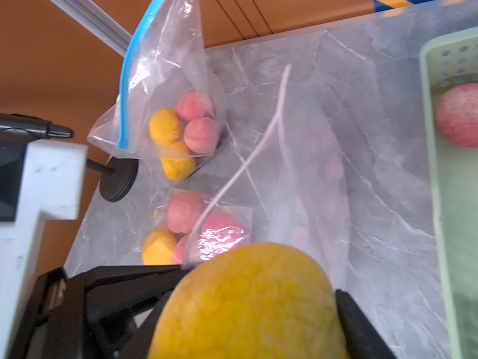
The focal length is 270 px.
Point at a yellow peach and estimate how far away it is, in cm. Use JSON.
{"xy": [248, 328], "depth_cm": 6.6}
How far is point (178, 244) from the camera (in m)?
0.386
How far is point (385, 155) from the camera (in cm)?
34.3
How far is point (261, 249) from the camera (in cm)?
8.4
